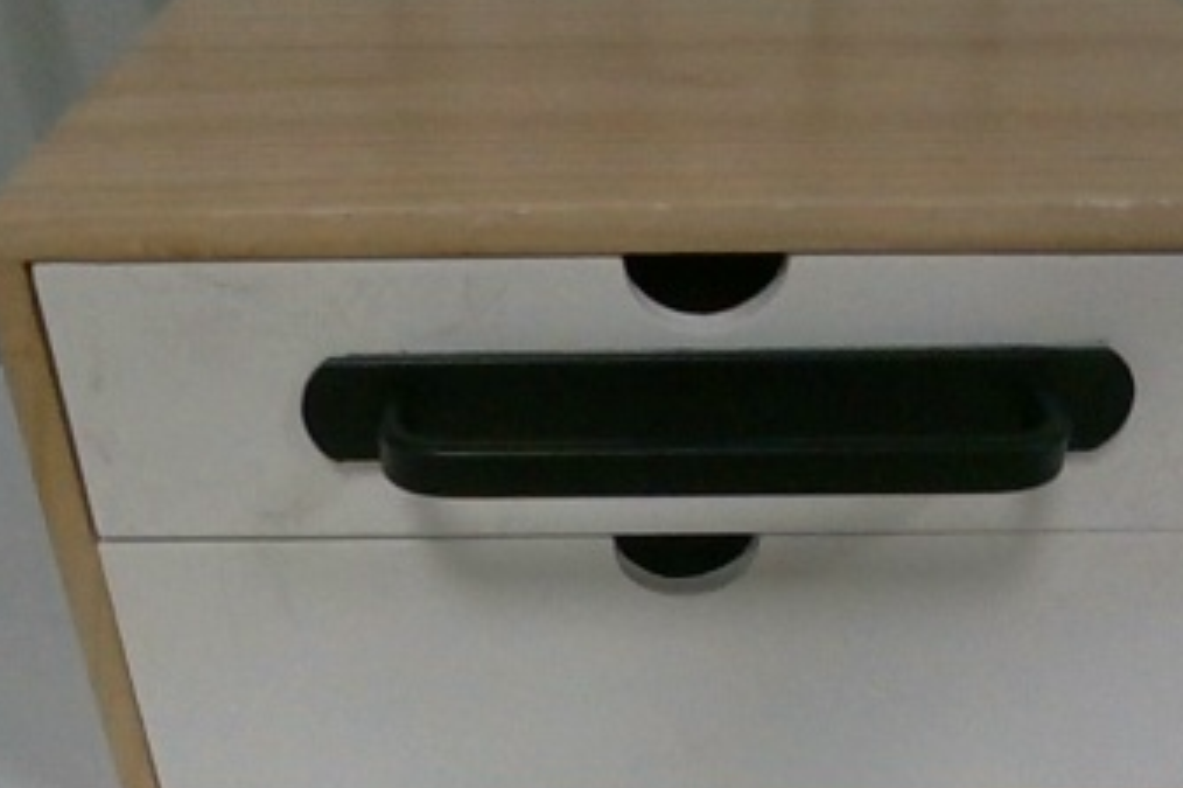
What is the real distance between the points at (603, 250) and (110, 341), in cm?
12.2
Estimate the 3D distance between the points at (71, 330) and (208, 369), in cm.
3.4
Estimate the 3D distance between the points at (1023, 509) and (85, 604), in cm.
25.8
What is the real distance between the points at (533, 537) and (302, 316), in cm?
8.5
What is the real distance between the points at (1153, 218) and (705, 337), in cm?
10.6
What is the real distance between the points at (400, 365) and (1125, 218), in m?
0.17
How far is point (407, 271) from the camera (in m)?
0.32
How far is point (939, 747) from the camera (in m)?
0.38
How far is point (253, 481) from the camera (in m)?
0.35
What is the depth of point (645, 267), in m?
0.32
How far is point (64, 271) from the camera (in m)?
0.33
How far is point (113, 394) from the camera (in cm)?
33.4
